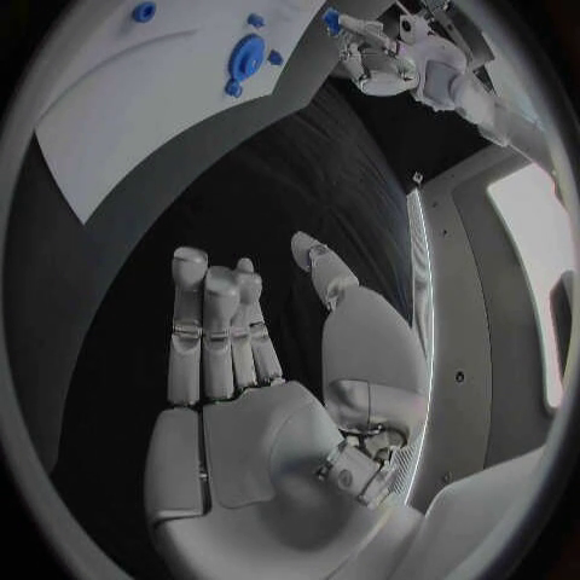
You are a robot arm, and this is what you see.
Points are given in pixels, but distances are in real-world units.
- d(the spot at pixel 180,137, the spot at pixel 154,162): 4.6 centimeters
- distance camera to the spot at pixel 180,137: 15.8 centimeters
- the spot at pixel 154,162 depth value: 14.5 centimeters
